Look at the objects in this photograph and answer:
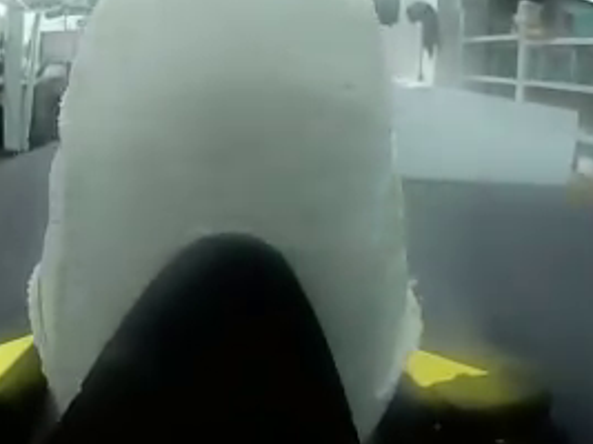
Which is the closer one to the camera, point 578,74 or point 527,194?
point 527,194

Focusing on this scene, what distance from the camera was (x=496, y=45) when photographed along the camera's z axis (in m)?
4.26

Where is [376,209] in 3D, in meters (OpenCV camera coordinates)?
(0.013, -0.002, 0.074)

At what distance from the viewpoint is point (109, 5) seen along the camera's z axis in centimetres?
6.0

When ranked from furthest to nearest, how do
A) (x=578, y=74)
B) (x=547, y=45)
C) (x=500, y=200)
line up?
(x=547, y=45) > (x=578, y=74) > (x=500, y=200)

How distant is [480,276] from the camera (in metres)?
0.25

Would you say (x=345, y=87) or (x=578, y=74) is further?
(x=578, y=74)

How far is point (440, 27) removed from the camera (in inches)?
179.42

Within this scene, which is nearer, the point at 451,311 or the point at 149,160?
the point at 149,160

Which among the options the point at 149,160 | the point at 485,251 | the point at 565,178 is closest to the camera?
the point at 149,160

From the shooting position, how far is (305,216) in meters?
0.07

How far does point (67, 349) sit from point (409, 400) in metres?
0.06

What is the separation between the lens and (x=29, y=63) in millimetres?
1870

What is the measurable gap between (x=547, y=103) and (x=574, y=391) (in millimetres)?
4159

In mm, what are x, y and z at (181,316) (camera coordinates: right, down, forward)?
(-15, 13, 62)

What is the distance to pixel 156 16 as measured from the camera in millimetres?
59

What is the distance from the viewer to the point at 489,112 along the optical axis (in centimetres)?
49.3

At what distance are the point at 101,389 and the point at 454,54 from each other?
5.26 m

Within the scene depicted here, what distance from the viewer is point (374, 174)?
0.234 ft

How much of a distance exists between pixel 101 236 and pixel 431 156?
471 mm

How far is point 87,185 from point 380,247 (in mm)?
47

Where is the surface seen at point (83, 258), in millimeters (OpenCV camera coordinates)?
(-32, 6, 66)
